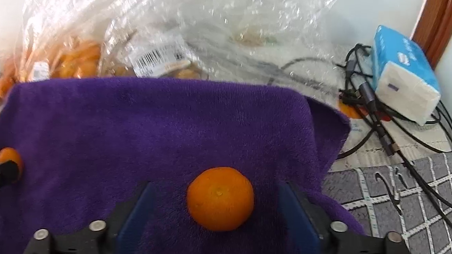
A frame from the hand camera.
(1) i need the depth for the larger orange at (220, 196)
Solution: I'd say 11.1 centimeters.
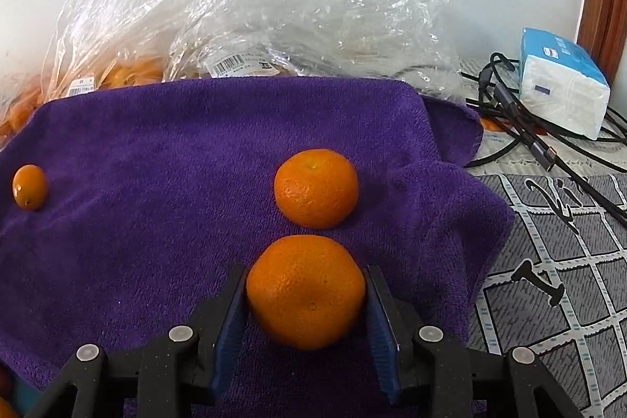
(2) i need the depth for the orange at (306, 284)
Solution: I'd say 9.5 centimeters.
